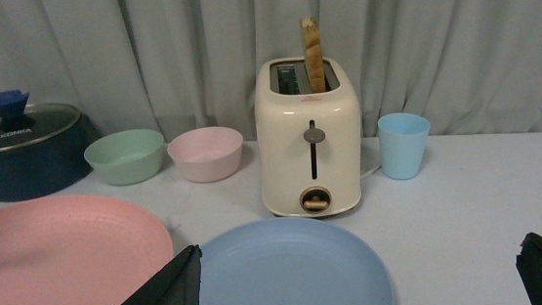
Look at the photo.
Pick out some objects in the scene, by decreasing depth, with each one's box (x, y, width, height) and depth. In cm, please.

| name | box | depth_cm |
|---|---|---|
| pink bowl | [167, 126, 76, 57] | 68.4 |
| green bowl | [84, 129, 80, 57] | 68.1 |
| dark blue pot | [0, 104, 100, 97] | 56.6 |
| light blue cup | [378, 113, 53, 67] | 55.7 |
| bread slice | [301, 17, 25, 76] | 47.3 |
| cream toaster | [255, 58, 106, 159] | 45.1 |

